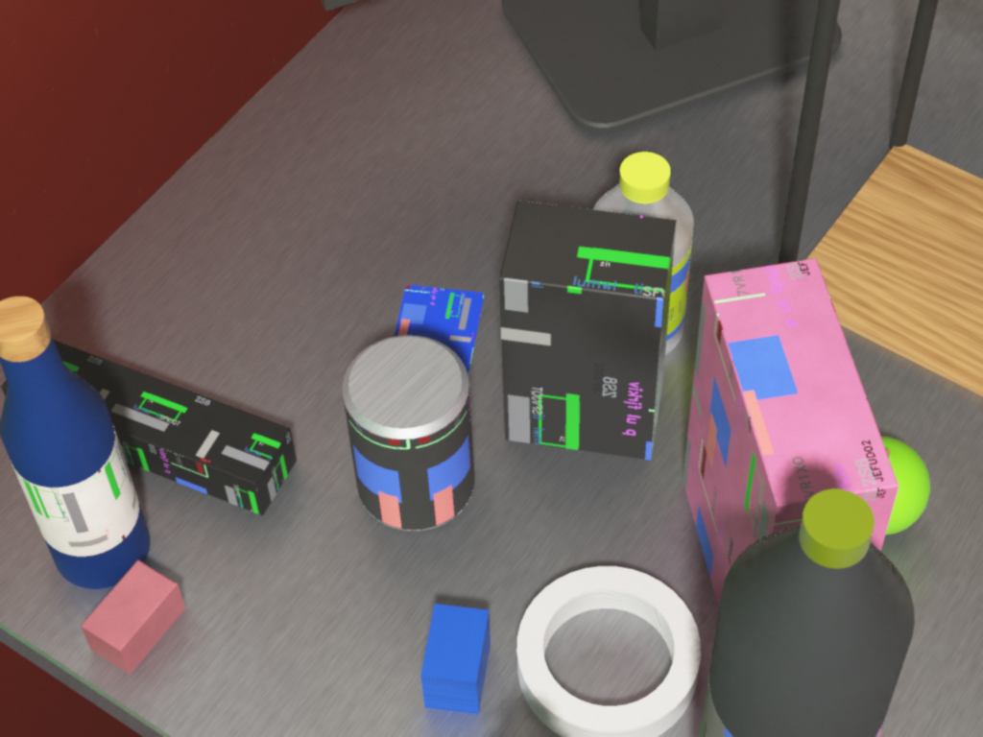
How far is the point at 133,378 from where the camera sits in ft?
3.866

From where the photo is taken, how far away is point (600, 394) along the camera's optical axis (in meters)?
1.129

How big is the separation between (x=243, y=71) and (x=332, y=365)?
0.451 metres

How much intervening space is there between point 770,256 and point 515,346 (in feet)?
0.823

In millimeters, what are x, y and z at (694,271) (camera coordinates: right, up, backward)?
(138, 66, -1266)

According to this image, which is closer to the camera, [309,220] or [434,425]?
[434,425]

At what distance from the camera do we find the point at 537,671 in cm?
106.6

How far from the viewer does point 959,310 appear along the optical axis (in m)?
1.234

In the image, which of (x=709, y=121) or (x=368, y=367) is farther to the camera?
(x=709, y=121)

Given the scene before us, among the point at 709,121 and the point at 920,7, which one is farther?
the point at 709,121

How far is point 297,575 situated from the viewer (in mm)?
1135

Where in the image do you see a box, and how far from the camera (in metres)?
(189, 434), 1.152 metres

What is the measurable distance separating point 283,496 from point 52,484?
0.175 m

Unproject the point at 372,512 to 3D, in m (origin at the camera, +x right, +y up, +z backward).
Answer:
(-0.073, -0.089, -1.149)

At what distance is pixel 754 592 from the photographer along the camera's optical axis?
83.0 centimetres

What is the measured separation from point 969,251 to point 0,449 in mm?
656

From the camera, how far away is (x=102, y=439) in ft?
3.396

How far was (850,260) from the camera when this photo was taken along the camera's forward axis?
1.261 meters
